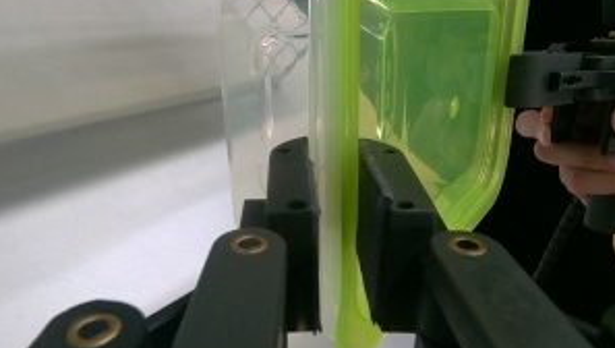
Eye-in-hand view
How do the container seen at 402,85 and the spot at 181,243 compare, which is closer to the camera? container seen at 402,85
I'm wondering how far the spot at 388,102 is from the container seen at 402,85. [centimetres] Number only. 0.9
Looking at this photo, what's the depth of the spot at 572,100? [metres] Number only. 0.221
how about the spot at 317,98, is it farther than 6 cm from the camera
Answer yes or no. Yes
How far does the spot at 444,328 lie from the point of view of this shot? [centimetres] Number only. 7.4
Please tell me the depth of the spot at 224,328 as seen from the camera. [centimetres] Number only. 5.7
